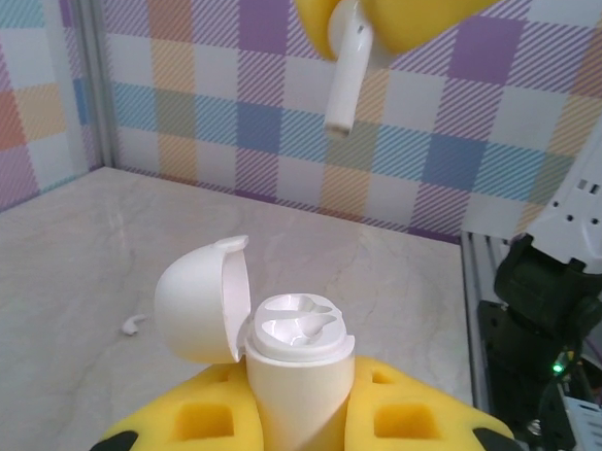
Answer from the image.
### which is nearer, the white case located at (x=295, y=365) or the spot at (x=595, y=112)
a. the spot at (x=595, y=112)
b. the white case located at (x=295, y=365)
b

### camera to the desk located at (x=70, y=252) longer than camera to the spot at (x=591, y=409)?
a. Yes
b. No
a

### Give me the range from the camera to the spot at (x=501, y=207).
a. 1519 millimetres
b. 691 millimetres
b

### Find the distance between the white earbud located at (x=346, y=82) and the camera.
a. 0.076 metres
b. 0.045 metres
a

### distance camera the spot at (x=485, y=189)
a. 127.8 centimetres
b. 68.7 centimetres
b

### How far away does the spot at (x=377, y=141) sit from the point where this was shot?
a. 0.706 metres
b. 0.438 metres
a

